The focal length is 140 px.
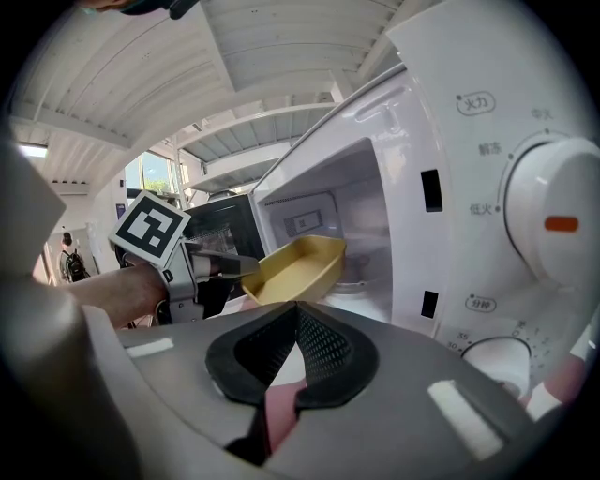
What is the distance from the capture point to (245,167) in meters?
1.089

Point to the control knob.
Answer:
[552,226]

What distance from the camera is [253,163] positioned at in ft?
3.523

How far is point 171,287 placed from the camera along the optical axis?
9.8cm

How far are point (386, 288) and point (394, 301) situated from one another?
0.104 meters

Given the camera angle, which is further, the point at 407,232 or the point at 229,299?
the point at 229,299

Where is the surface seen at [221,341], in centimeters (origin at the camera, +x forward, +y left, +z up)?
(4.9, 3.4, -4.8)

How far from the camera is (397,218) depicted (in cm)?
8.2

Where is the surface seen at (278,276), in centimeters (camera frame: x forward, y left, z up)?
(24.3, 3.5, -7.5)

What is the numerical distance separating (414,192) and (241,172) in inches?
55.16

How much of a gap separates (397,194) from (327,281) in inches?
5.61

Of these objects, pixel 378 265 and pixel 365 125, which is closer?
pixel 365 125

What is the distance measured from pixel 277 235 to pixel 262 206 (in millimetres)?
82

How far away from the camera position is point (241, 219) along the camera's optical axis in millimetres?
317

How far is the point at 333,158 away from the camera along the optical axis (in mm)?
118

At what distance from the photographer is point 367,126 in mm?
75

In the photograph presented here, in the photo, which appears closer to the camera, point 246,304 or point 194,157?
point 246,304

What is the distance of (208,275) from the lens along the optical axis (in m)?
0.148
